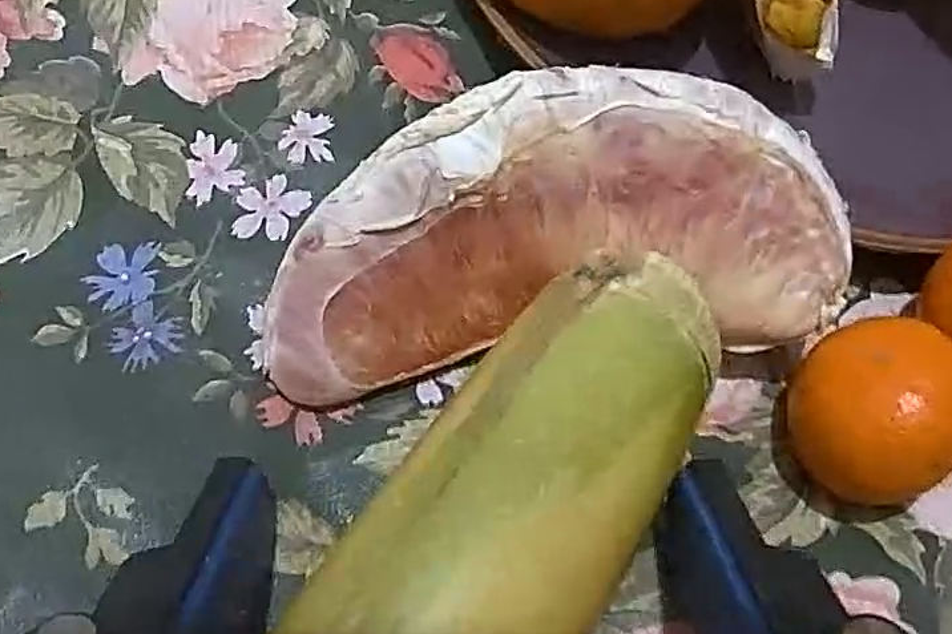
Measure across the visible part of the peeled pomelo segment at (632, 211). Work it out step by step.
Physical size ≈ 9.3 cm
Edges: (282, 261), (835, 183)
Apparent size = √((835 - 282)² + (261 - 183)²) = 558 px
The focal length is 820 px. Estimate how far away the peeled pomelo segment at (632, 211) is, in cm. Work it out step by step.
Distance from the camera = focal length · physical size / apparent size = 820 · 9.3 / 558 = 13.7 cm
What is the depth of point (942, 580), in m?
0.117
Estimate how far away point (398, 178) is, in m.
0.128
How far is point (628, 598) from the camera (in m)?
0.116
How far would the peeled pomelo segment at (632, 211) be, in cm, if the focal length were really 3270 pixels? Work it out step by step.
Distance from the camera = focal length · physical size / apparent size = 3270 · 9.3 / 558 = 54.5 cm
